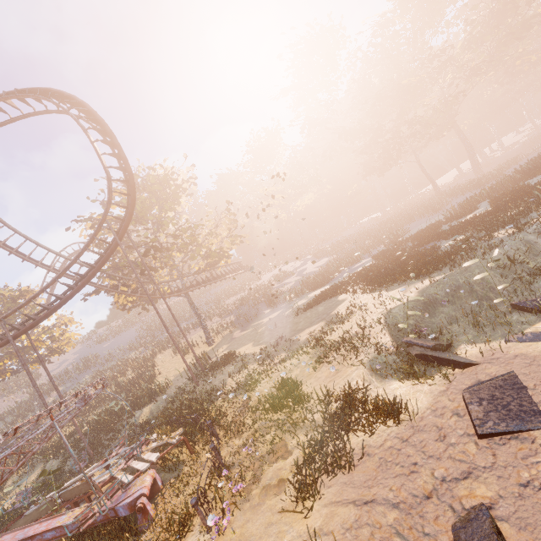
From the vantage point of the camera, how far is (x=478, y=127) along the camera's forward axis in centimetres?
6588

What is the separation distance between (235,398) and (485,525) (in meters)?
10.3

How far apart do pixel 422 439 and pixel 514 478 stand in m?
1.63

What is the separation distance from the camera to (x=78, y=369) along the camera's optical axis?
44.4m

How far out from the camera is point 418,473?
4.89m

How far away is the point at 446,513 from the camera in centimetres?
410

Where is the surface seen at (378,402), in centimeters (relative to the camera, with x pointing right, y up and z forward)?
(296, -363, 743)

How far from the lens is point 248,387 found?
12.8 m

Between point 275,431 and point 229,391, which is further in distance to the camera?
point 229,391

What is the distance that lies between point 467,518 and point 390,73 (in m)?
62.7

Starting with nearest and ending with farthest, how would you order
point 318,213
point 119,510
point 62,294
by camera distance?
point 119,510 < point 62,294 < point 318,213

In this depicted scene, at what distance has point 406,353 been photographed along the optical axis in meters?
8.48

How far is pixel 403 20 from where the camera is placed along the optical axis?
45.5m

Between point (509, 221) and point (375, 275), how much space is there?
712 centimetres

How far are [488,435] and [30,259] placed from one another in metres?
28.3

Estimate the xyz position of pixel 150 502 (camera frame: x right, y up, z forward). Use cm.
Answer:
(-369, -711, 829)

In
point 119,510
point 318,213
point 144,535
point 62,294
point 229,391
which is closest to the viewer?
point 144,535

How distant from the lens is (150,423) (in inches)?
664

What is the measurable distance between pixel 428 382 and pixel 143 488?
847 centimetres

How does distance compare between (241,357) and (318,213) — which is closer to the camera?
(241,357)

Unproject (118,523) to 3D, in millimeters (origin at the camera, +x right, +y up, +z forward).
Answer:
(-4279, -7140, 7629)

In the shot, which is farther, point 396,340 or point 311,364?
point 311,364

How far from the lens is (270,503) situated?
5676 mm
